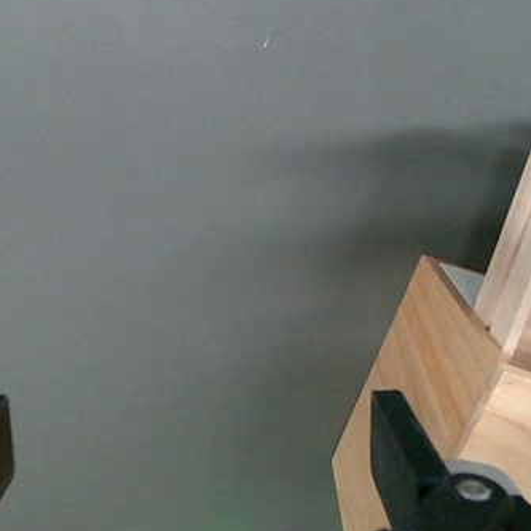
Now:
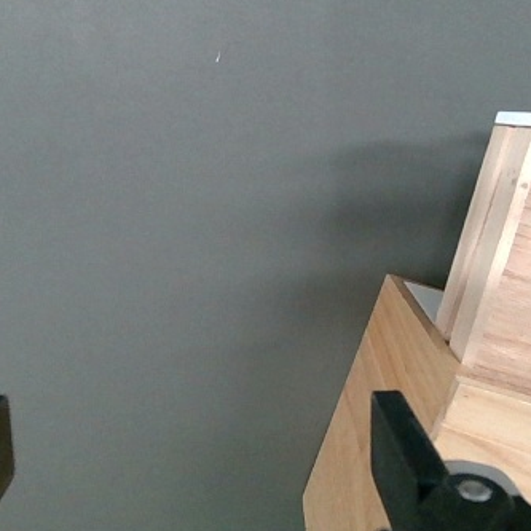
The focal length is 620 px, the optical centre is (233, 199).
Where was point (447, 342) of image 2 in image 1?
[487, 328]
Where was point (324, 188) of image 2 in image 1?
[365, 172]
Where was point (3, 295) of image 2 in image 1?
[52, 269]
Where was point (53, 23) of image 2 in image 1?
[103, 5]
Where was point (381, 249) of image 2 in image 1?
[418, 231]
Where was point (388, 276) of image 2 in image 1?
[423, 257]
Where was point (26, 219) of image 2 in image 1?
[74, 197]
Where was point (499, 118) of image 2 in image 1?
out of view
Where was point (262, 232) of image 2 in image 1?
[303, 212]
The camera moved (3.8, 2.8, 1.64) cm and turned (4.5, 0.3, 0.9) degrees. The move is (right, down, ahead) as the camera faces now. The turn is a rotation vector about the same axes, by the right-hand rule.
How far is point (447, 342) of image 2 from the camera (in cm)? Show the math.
Same point in image 1: (487, 328)
Lens distortion: small
With the camera's turn undone = (487, 328) rotated by (-4.5, -0.3, -0.9) degrees = (491, 375)
Disparity in x = 491 - 447 = 44 px
Pixels from centre = 491 - 233 = 258 px
Depth = (focal length × move right - pixels from centre × move ahead) / disparity = (620 × 3.8 - 258 × 1.64) / 44 = (2356 - 423.12) / 44 = 1932.88 / 44 = 43.9 cm
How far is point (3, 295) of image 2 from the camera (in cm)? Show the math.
Same point in image 1: (52, 269)
Lens distortion: small
With the camera's turn undone = (52, 269) rotated by (-4.5, -0.3, -0.9) degrees = (48, 322)
Disparity in x = 48 - 3 = 45 px
Pixels from centre = 48 - 233 = -185 px
Depth = (focal length × move right - pixels from centre × move ahead) / disparity = (620 × 3.8 - (-185) × 1.64) / 45 = (2356 - (-303.4)) / 45 = 2659.4 / 45 = 59.1 cm
